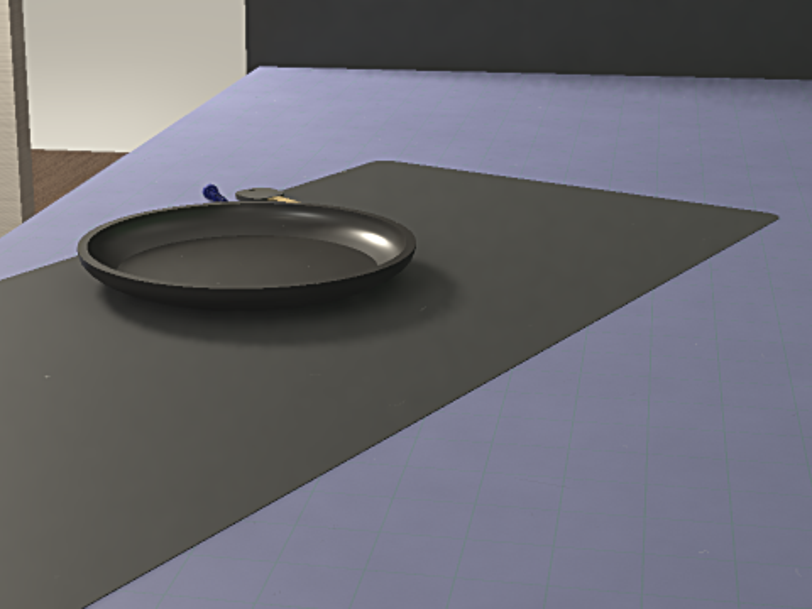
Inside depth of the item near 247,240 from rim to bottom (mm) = 14
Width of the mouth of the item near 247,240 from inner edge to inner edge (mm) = 157
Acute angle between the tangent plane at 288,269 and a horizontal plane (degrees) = 0
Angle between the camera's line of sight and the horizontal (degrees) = 17
